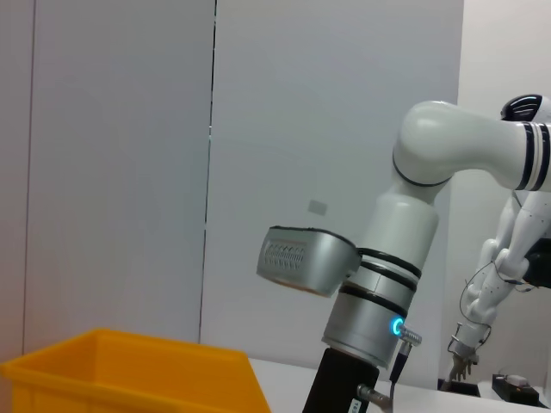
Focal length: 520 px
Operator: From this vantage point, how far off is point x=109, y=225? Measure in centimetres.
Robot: around 65.2 cm
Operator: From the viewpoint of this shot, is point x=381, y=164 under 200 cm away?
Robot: yep
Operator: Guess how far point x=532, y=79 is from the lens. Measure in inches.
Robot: around 95.5 in
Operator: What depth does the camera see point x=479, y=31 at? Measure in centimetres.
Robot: around 249.2 cm
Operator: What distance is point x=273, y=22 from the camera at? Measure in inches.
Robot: around 33.6 in
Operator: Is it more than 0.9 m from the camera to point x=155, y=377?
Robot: nope
